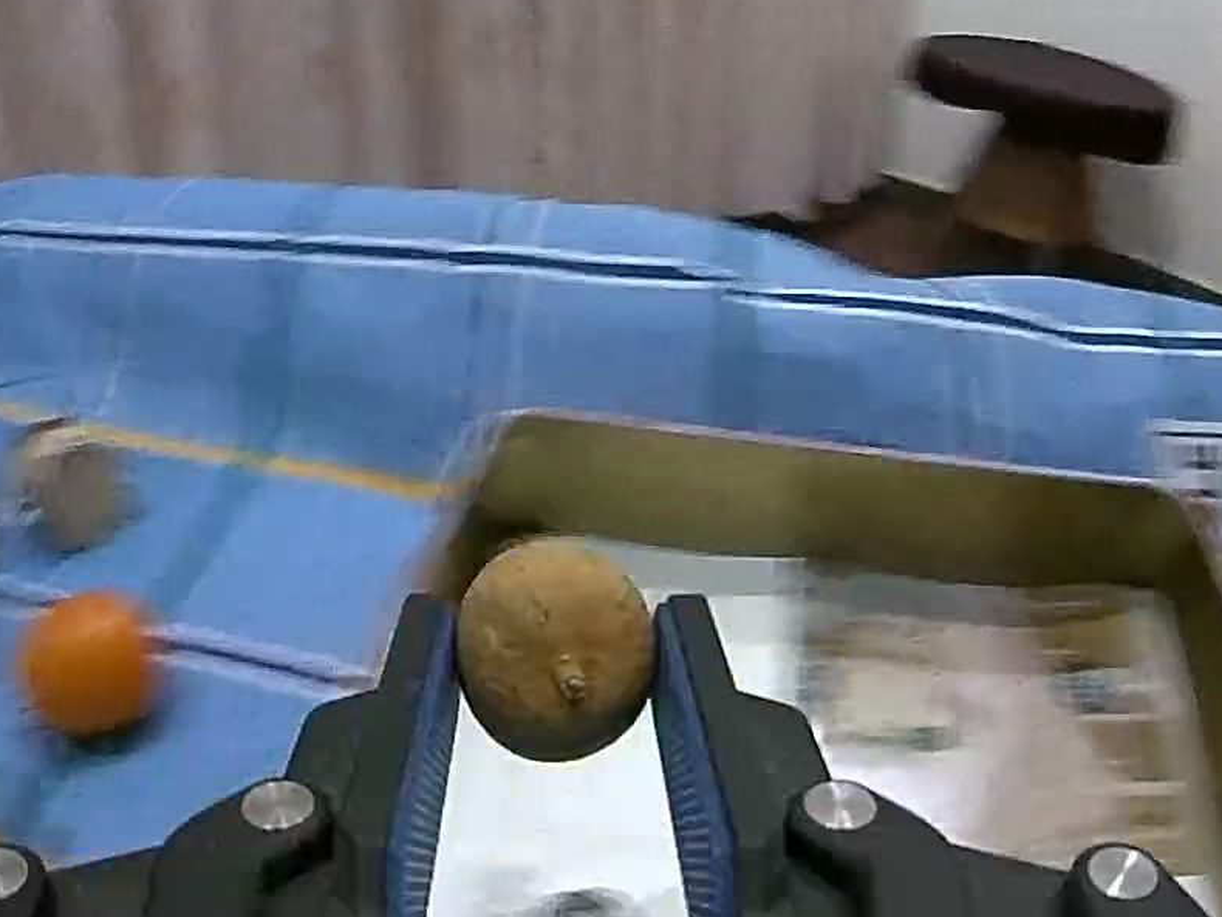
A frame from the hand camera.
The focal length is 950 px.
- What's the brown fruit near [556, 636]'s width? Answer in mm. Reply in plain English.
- 25 millimetres or so.
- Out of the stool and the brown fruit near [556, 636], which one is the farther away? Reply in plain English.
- Farther: the stool
